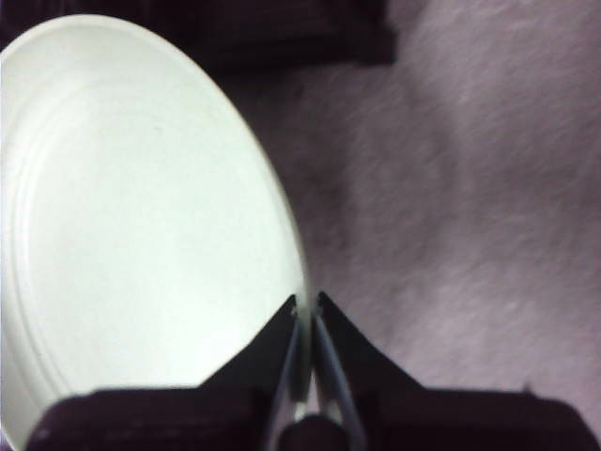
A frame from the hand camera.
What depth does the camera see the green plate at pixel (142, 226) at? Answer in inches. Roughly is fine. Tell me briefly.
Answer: It's roughly 7 inches from the lens.
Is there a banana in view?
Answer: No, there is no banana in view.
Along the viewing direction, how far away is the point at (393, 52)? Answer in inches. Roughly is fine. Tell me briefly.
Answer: Estimated at 8 inches.
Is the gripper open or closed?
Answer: The gripper is closed on the rim of a pale plate-like object.
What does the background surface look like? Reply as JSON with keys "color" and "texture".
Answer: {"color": "purplish grey", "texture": "mottled"}
